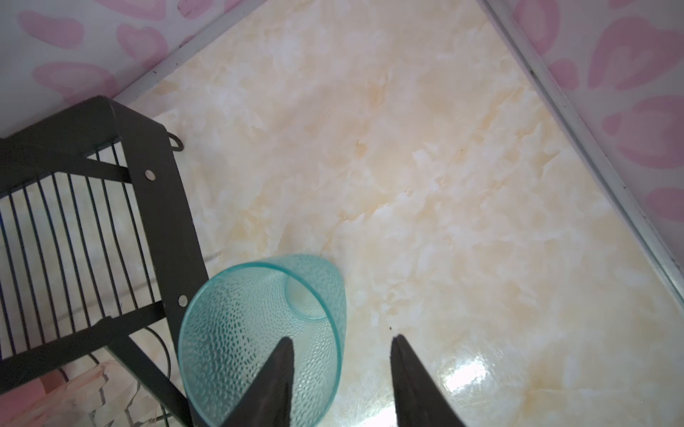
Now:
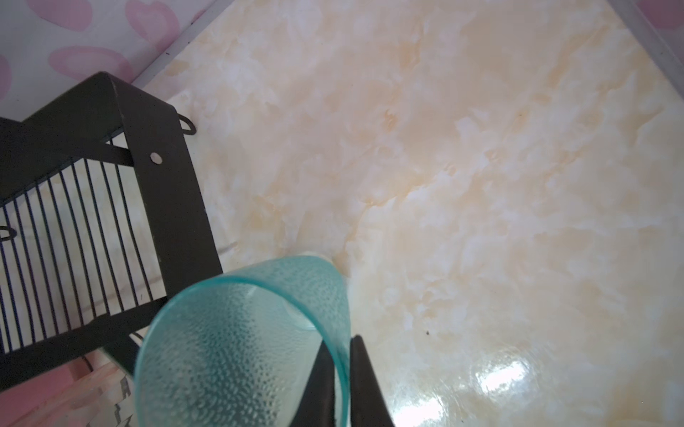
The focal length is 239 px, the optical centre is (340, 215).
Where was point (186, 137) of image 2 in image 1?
[175, 153]
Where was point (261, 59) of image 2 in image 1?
[248, 87]
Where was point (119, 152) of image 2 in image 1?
[118, 170]
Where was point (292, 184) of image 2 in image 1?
[275, 200]
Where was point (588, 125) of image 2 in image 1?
[510, 161]
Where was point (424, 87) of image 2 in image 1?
[389, 122]
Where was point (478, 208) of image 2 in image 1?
[430, 224]
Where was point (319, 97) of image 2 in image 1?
[300, 124]
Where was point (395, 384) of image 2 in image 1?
[363, 374]
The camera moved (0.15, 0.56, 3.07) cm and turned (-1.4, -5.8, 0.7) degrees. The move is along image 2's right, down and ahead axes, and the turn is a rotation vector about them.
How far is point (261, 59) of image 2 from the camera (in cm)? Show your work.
In image 1: (248, 87)
Lens distortion: small, but non-square pixels can throw off triangulation
Depth by eye: about 21.2 cm
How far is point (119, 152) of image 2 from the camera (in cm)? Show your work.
In image 1: (118, 170)
Lens distortion: small
Without the rotation = (118, 170) rotated by (1.4, 5.8, -0.7) degrees = (158, 170)
Disparity in x = 158 - 119 = 39 px
Pixels from centre = 158 - 340 = -182 px
Depth = (focal length * move right - pixels from centre * move ahead) / disparity = (239 * 0.15 - (-182) * 3.07) / 39 = (35.85 - (-558.74)) / 39 = 594.59 / 39 = 15.2 cm
